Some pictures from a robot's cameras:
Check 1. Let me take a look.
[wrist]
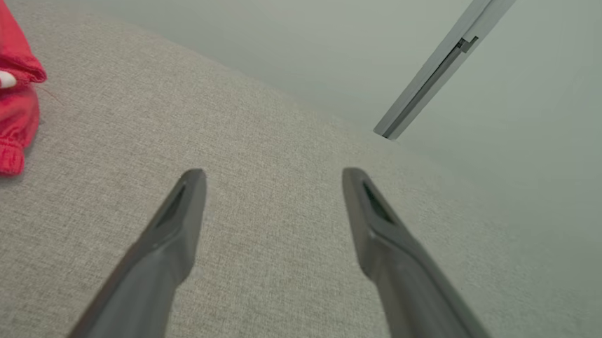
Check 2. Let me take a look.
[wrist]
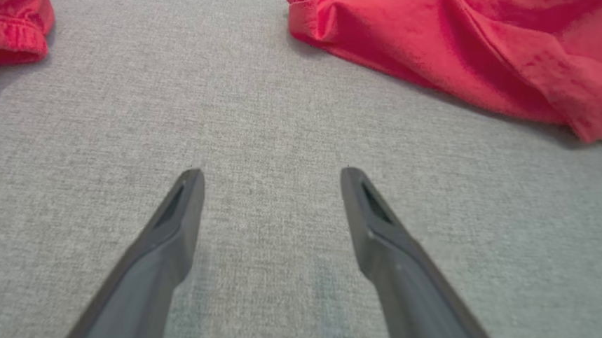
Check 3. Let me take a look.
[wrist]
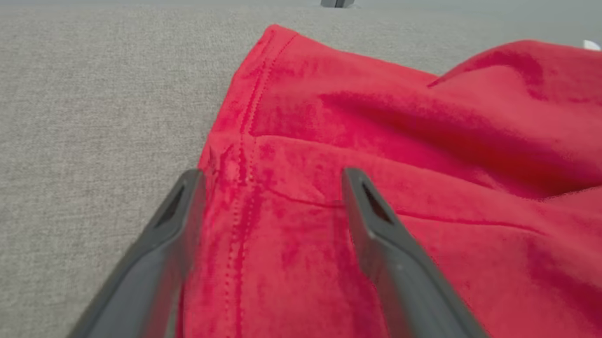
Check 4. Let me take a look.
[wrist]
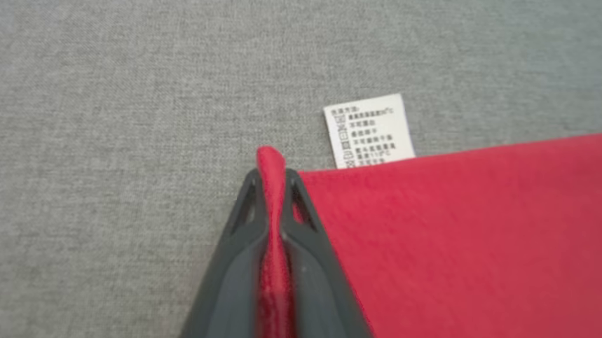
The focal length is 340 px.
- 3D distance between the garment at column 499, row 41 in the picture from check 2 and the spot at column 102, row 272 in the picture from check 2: 23 cm
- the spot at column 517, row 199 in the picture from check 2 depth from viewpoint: 18 cm
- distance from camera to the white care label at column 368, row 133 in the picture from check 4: 11 cm
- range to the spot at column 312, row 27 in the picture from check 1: 63 cm
